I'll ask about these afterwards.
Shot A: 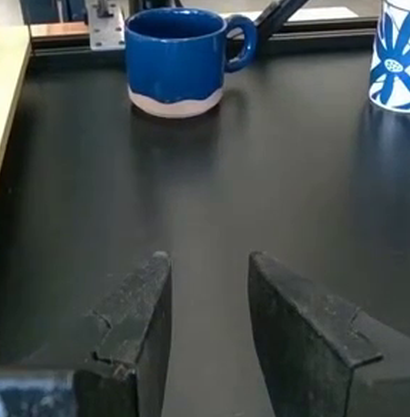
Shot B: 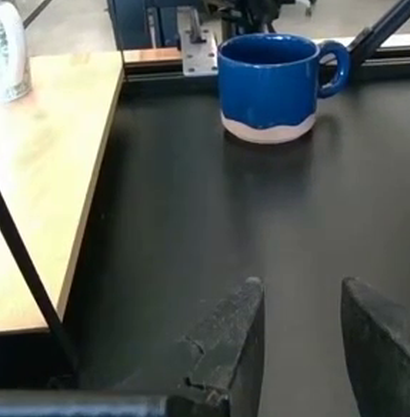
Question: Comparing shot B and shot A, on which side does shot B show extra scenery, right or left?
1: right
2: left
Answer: 2

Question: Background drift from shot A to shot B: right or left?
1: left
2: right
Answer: 2

